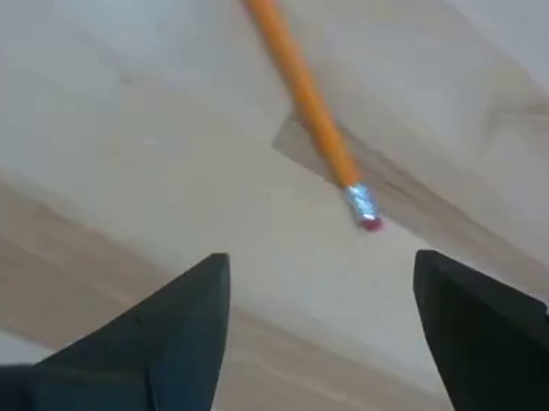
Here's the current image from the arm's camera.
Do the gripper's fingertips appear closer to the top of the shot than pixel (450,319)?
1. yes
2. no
1. yes
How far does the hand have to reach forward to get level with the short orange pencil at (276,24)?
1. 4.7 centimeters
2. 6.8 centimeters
2. 6.8 centimeters
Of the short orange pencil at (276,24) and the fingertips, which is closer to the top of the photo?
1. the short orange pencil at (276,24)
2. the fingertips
1. the short orange pencil at (276,24)
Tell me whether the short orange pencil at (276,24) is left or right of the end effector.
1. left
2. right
1. left
